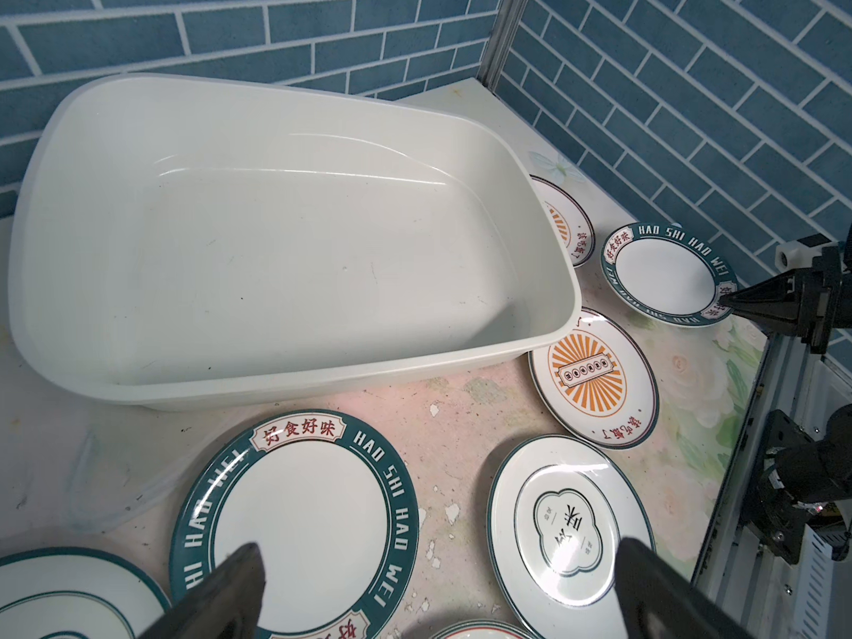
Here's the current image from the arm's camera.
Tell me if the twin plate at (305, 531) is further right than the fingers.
No
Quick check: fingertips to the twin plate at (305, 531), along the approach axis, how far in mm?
139
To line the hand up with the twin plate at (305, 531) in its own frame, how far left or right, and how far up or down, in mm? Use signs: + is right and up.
-104, -166
